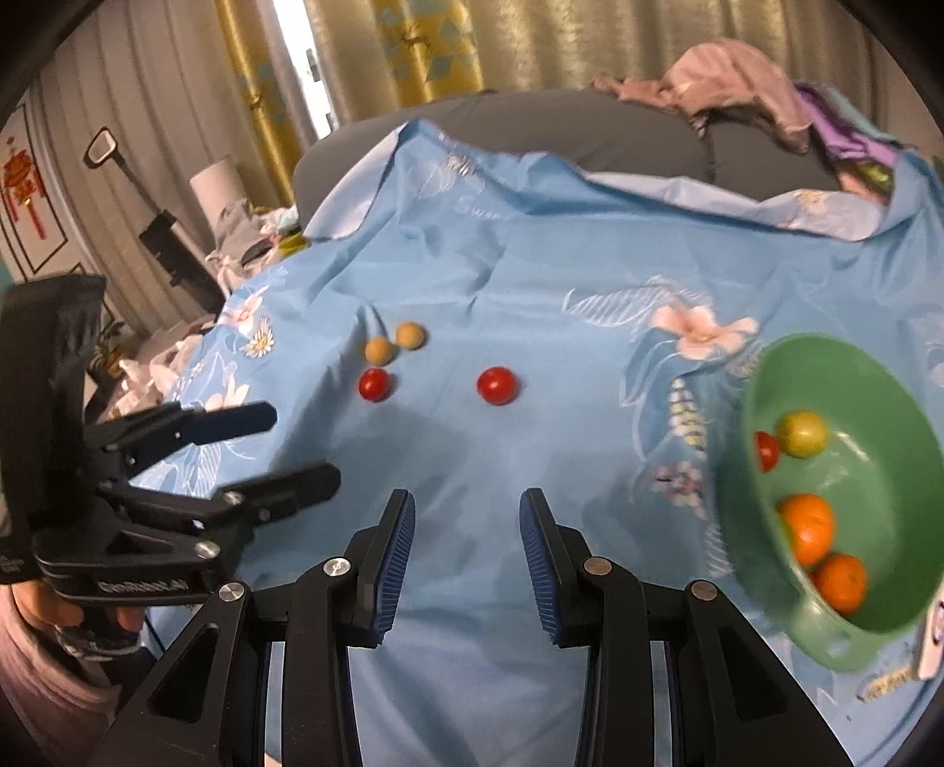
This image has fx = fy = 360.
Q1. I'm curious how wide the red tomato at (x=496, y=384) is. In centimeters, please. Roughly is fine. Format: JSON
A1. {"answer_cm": 3}

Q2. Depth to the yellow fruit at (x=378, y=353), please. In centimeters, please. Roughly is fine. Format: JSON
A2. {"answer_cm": 32}

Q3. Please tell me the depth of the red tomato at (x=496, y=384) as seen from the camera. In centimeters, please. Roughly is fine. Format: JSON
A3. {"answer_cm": 27}

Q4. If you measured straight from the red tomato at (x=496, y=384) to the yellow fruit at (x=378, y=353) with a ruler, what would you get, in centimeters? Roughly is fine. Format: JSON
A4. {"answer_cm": 12}

